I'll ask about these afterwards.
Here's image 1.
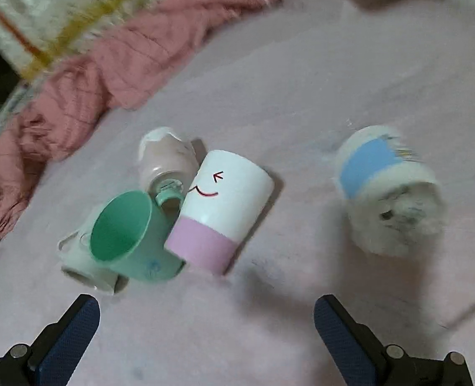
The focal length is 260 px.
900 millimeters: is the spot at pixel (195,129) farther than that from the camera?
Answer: No.
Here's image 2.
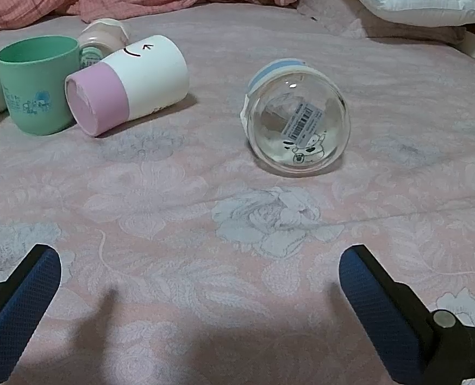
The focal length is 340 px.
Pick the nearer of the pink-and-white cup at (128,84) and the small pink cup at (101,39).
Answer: pink-and-white cup
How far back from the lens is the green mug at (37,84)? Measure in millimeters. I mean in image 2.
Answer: 257
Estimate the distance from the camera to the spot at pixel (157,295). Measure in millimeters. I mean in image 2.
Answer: 153
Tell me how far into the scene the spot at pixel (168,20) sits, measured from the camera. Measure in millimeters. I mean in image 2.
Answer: 716
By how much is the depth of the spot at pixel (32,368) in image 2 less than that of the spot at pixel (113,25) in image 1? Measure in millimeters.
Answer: 730
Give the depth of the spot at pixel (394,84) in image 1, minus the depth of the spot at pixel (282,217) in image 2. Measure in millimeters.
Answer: 82
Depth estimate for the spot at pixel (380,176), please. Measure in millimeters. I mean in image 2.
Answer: 251
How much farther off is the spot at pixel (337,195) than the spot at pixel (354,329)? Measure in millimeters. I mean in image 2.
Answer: 86
